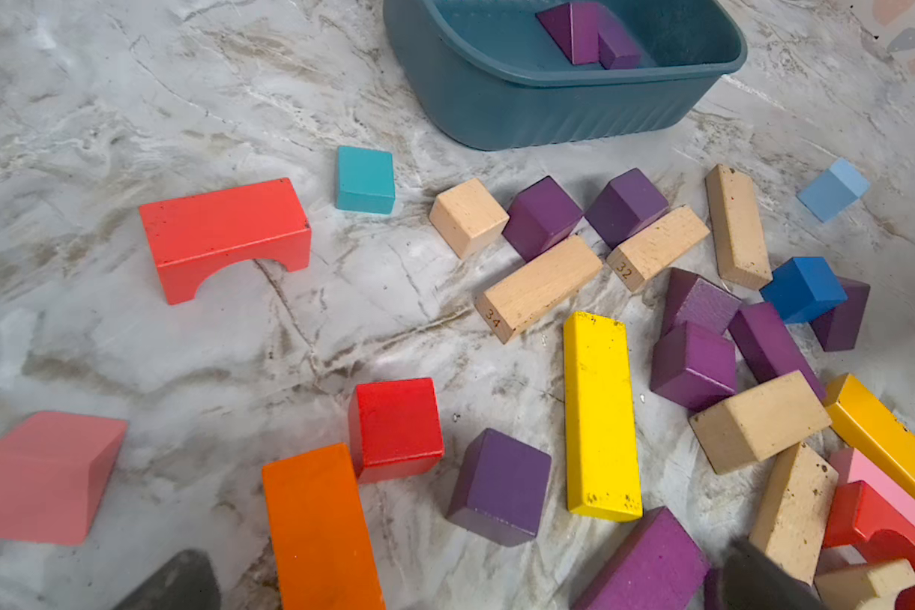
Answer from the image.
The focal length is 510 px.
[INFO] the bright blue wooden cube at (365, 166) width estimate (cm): 2.7
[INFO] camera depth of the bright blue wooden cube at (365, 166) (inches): 10.0
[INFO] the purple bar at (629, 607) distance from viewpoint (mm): 193
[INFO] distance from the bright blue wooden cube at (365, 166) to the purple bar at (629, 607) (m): 0.214
